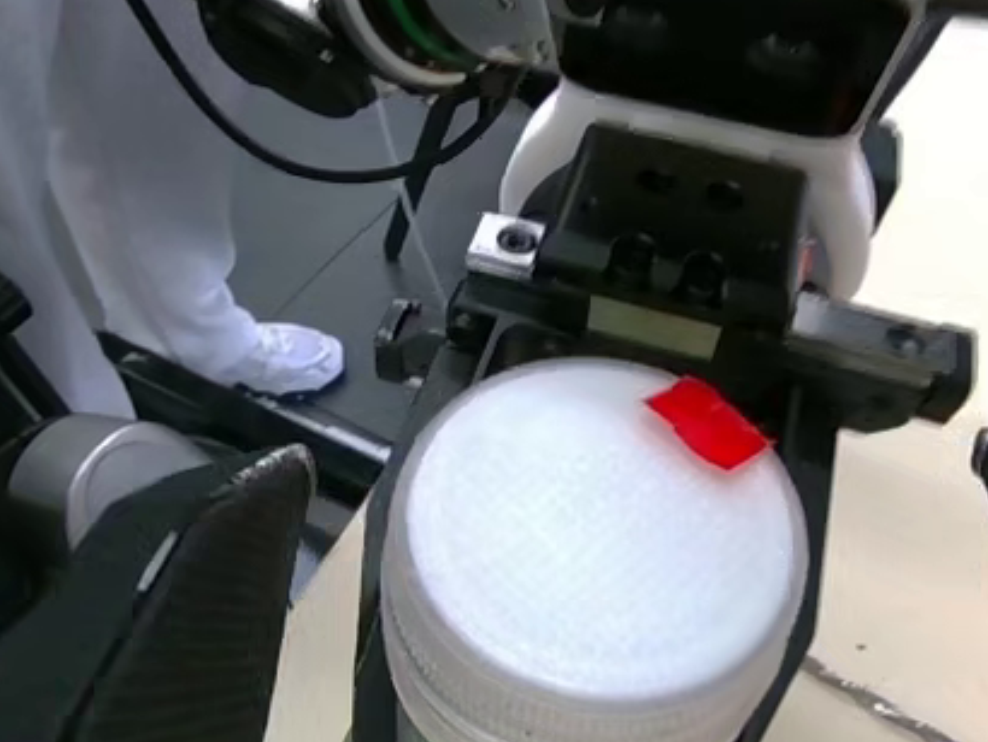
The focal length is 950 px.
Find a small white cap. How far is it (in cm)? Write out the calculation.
Location: (596, 589)
Opposite edges: (392, 527), (784, 646)
Span in pixels = sqrt((784 - 392)^2 + (646 - 527)^2) = 410 px
Real span ≈ 3.9 cm
Distance from the camera = focal length * real span / span in pixels = 950 * 3.9 / 410 = 9.0 cm
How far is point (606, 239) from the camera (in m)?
0.131
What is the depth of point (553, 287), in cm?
13.3
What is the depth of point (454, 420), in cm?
9.7
